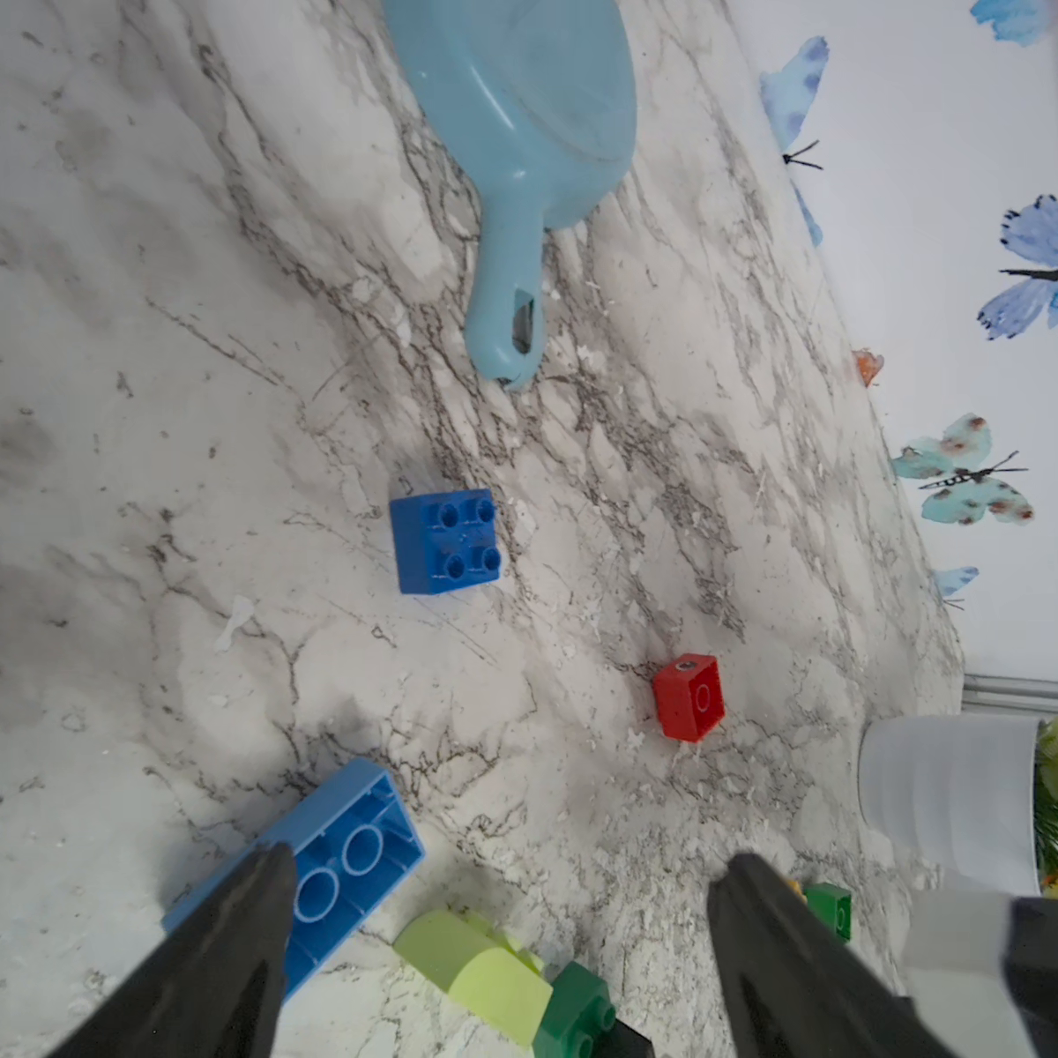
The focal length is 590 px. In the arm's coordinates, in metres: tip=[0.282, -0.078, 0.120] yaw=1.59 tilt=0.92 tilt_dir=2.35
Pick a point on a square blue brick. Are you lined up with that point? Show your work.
Square blue brick: at (445, 541)
Going straight down, the gripper lands at: (243, 755)
Offset right in the picture: about 0.056 m
Offset up in the picture: about 0.061 m
Picture right, in the arm's axes = (cos(yaw), sin(yaw)) = (cos(1.59), sin(1.59)) = (-0.019, 1.000)
Picture up, in the arm's axes = (-sin(yaw), cos(yaw)) = (-1.000, -0.019)
Move = offset right * picture right + offset up * picture up = 0.056 * (-0.019, 1.000) + 0.061 * (-1.000, -0.019) = (-0.062, 0.055) m
Goal = tip + move = (0.282, -0.078) + (-0.062, 0.055) = (0.220, -0.023) m
Length of the move = sqrt((-0.062)^2 + 0.055^2) = 0.083 m
Lined up (within 0.02 m)? 0.083 >= 0.02, so no
